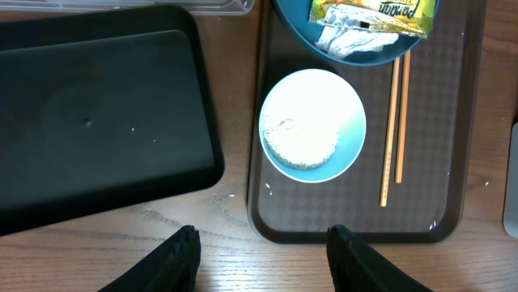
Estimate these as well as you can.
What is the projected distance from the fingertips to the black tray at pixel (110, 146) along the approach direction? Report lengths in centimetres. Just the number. 18.3
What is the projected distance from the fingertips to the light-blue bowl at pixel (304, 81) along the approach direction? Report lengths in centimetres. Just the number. 21.6
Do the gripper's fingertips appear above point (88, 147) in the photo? no
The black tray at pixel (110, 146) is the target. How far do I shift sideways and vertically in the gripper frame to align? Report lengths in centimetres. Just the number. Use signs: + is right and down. -16.3, 5.2
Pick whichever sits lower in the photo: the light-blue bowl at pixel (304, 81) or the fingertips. the fingertips
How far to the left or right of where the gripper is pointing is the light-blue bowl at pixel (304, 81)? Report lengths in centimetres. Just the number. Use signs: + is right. 4.7
